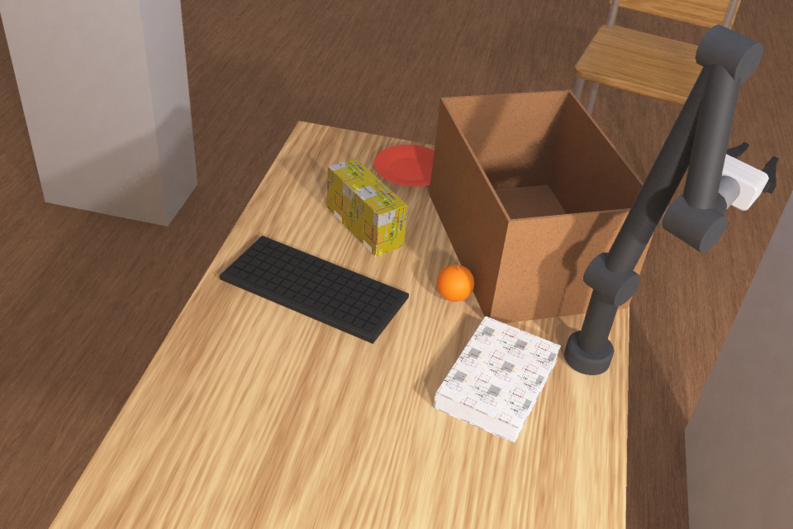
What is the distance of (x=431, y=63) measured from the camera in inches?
147.78

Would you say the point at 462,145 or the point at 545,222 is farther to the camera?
the point at 462,145

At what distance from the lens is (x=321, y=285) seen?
147.3cm

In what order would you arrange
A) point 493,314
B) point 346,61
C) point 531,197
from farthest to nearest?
point 346,61
point 531,197
point 493,314

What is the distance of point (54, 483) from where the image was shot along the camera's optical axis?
6.562 ft

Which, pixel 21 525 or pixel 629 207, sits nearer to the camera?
pixel 629 207

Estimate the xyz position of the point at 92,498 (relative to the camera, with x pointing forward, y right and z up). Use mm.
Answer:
(1141, -404, -310)

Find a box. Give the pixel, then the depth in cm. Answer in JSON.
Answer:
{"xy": [366, 207], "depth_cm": 153.1}

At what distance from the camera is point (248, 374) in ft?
4.349

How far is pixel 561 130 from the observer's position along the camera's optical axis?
5.544 feet

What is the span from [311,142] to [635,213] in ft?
2.722

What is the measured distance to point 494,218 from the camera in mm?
1368

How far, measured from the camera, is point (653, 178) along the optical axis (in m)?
1.203

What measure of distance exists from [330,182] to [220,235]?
120.5 centimetres

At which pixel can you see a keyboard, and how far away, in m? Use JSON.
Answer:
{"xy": [315, 288], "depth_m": 1.462}

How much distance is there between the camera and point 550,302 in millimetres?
1448

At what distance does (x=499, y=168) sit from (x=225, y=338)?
0.665 meters

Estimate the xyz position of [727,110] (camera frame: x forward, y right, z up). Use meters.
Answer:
(1.119, 0.431, 0.201)

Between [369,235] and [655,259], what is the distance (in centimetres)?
153.9
